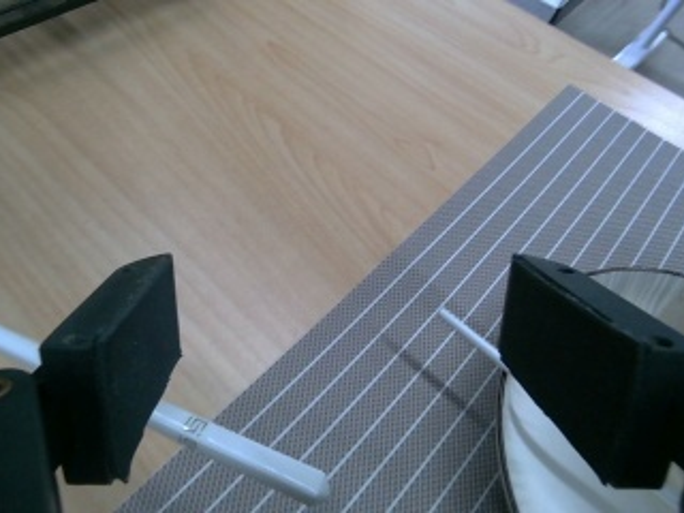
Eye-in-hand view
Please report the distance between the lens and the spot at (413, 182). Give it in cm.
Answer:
28.5 centimetres.
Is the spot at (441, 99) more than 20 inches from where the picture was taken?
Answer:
No.
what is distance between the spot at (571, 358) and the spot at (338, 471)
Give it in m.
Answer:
0.137 metres.
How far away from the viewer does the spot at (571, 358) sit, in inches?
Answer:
3.2 inches.
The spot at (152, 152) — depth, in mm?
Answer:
263 millimetres.
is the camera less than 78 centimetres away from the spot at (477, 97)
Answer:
Yes.
